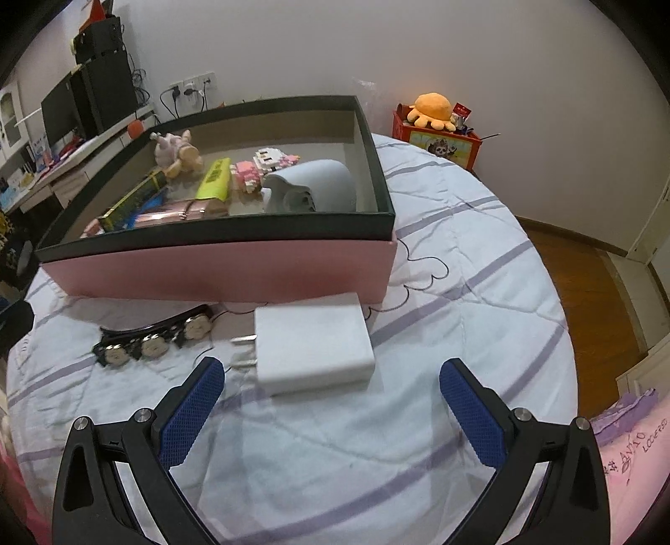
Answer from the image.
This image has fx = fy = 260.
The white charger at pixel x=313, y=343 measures 4.9 centimeters across.
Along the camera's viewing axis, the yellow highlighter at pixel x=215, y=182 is 18.9 centimeters out.
